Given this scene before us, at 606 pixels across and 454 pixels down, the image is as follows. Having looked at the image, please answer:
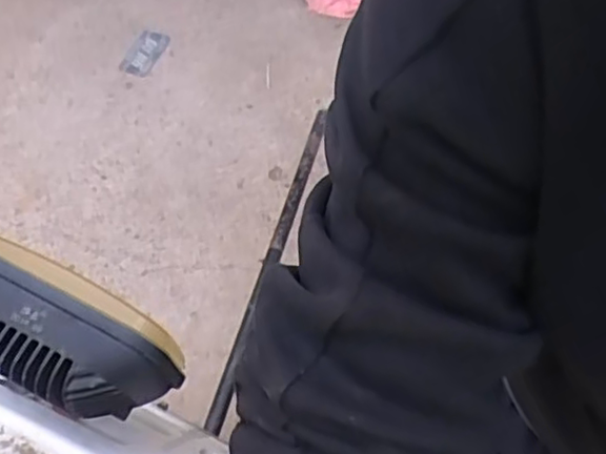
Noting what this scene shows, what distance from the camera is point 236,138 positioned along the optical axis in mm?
1655

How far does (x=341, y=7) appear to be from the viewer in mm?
1922

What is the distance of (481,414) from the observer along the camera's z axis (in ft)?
0.980

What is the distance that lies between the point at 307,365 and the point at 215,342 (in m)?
1.154

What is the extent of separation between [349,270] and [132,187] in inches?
56.00

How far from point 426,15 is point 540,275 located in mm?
105

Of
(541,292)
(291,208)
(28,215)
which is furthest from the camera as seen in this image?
(28,215)

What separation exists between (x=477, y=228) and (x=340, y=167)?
0.057 metres

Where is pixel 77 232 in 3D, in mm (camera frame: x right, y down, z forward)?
(-506, 13, 1545)

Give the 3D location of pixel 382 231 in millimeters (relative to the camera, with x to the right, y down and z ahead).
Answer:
(29, 2, 256)

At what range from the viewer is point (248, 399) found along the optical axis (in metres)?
0.309

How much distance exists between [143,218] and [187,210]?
0.099 m

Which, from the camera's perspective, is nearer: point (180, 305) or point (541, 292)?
point (541, 292)

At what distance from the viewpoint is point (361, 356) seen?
26.8 centimetres

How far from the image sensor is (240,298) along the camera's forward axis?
1438 mm

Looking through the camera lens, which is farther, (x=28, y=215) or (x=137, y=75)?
(x=137, y=75)

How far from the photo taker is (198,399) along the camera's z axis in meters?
1.362

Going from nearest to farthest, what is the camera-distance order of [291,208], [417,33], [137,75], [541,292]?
[417,33] < [541,292] < [291,208] < [137,75]

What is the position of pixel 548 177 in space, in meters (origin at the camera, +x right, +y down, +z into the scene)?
(0.079, -0.016, 0.223)

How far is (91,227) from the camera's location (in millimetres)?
1546

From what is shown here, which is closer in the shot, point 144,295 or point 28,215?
point 144,295

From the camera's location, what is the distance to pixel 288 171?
5.266 feet
